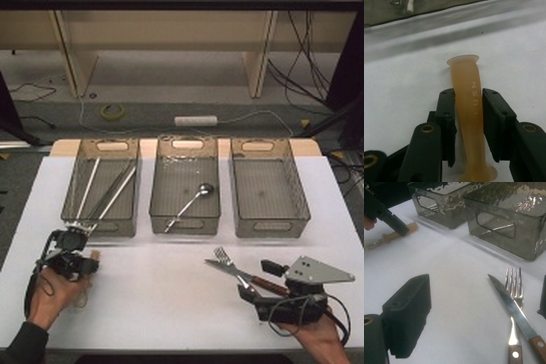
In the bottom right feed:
Question: What distance separates the fork at x=513, y=296 from the camera? Use a full sentence.
Answer: The fork at x=513, y=296 lies at roughly 21.2 cm from the camera.

Question: Quick one: the knife at x=515, y=310 nearer the lens than the point at x=463, y=263?
Answer: yes

Question: Guess how far the point at x=440, y=196 is from the lens. Use a full sentence.
Answer: The range from the camera to the point at x=440, y=196 is 32.6 cm.

Question: What's the distance from my viewpoint to the point at x=500, y=209? Use a full sentence.
Answer: From the viewpoint of this photo, the point at x=500, y=209 is 24.0 cm away.

Question: Find the distance between the point at x=396, y=309 and the camera. Use a full sentence.
Answer: The camera's distance to the point at x=396, y=309 comes out to 6.3 cm.

Question: Give me the depth of the point at x=419, y=255. Use a full sentence.
Answer: From the viewpoint of this photo, the point at x=419, y=255 is 32.0 cm away.

Question: how far away is the point at x=500, y=209 from the knife at x=515, y=310
Use a full sentence.
Answer: As the crow flies, the knife at x=515, y=310 to the point at x=500, y=209 is 14.7 cm.

Question: Estimate the distance between the camera and the point at x=516, y=295. Use a full sentence.
Answer: The camera is separated from the point at x=516, y=295 by 21.3 cm.

